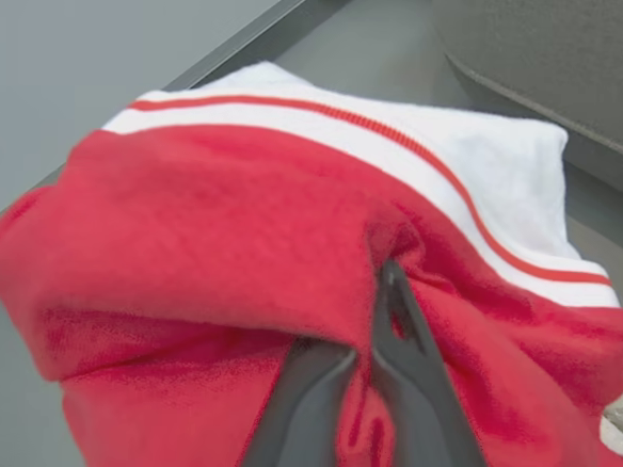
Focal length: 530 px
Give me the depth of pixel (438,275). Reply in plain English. The distance between the lens and pixel (438,275) is 4.2 in.
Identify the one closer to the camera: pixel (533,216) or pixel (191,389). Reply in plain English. In the comparison between pixel (533,216) and pixel (191,389), the closer to the camera is pixel (191,389).
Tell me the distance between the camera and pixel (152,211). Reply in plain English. From where the picture was taken, pixel (152,211) is about 3.6 in away.
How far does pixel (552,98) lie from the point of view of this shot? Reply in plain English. Along the camera's viewing axis, pixel (552,98) is 15.1 in out.
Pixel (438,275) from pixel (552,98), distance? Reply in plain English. Pixel (438,275) and pixel (552,98) are 13.3 in apart.
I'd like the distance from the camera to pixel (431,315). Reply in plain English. As far as I can tell, pixel (431,315) is 3.8 in from the camera.
